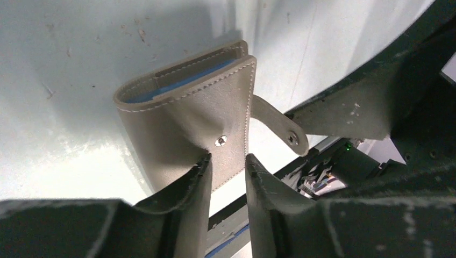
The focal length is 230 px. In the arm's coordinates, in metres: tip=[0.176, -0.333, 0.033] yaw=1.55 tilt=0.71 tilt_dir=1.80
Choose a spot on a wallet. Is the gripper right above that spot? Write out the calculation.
Wallet: pixel (184, 105)
Where the gripper would land: (220, 152)
Gap right in the picture ~ -0.022 m
Gap up in the picture ~ 0.049 m
Picture right, in the arm's axes = (cos(yaw), sin(yaw)) = (cos(1.55), sin(1.55)) = (0.021, 1.000)
Picture up, in the arm's axes = (-sin(yaw), cos(yaw)) = (-1.000, 0.021)
Move = gap right * picture right + gap up * picture up = -0.022 * (0.021, 1.000) + 0.049 * (-1.000, 0.021) = (-0.049, -0.021) m
New position = tip + move = (0.176, -0.333) + (-0.049, -0.021) = (0.127, -0.354) m
Length of the move = sqrt((-0.049)**2 + (-0.021)**2) = 0.053 m
Lined up (within 0.02 m)? 0.053 >= 0.02, so no
